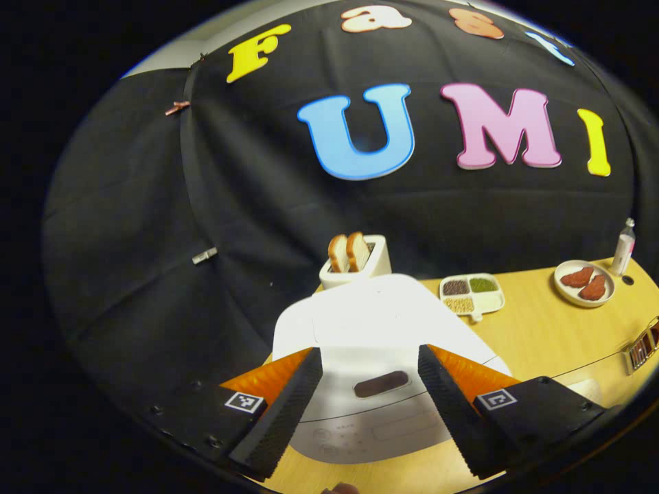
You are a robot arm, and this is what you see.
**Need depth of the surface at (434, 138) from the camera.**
Depth: 0.469 m.

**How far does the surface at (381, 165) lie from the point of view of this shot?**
Around 0.555 m.

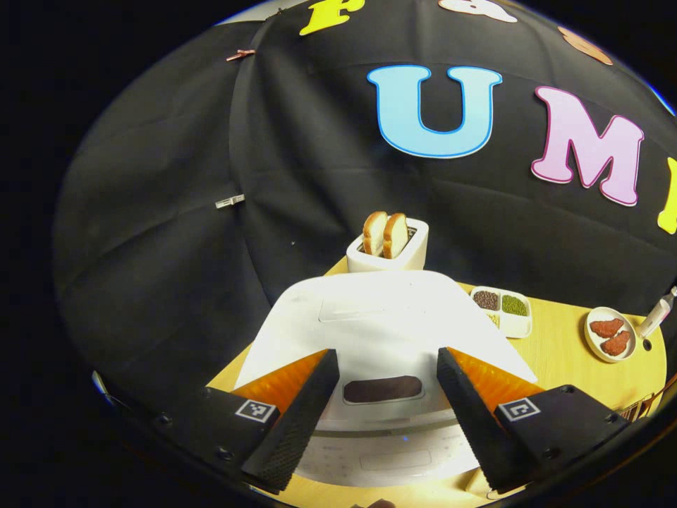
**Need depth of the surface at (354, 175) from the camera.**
Depth: 0.596 m.

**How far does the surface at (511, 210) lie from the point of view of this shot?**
Around 0.418 m.

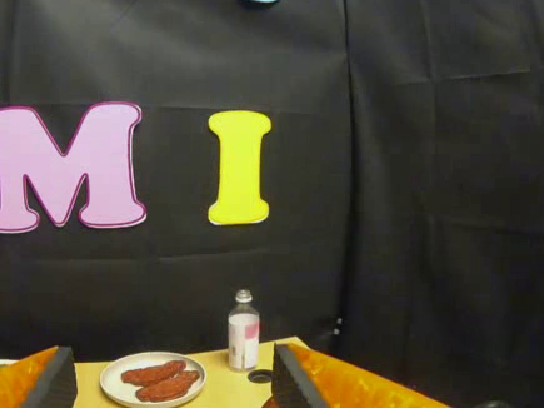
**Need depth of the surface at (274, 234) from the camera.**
Depth: 1.044 m.

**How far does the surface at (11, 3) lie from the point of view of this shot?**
Around 0.661 m.

